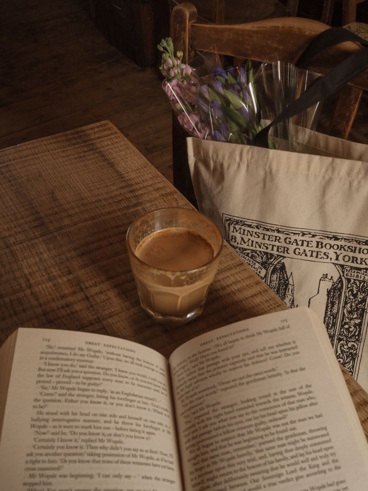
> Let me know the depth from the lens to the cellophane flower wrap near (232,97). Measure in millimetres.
1162 millimetres
